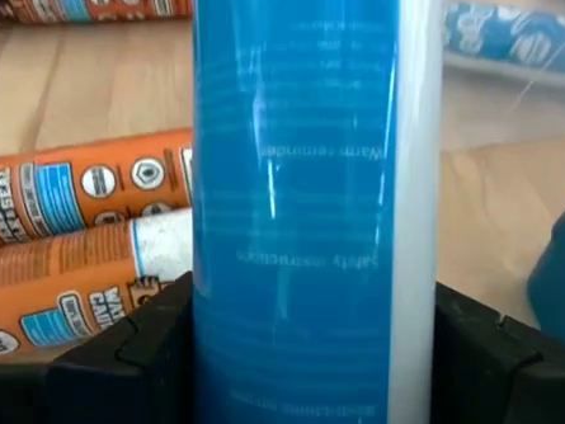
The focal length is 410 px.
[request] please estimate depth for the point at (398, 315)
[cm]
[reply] 7cm
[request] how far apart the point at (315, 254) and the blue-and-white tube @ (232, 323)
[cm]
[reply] 2cm
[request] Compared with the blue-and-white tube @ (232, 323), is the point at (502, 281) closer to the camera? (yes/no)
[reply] No
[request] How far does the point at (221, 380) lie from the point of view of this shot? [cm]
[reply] 7cm
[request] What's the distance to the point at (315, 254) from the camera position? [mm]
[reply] 64mm
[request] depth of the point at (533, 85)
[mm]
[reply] 308mm
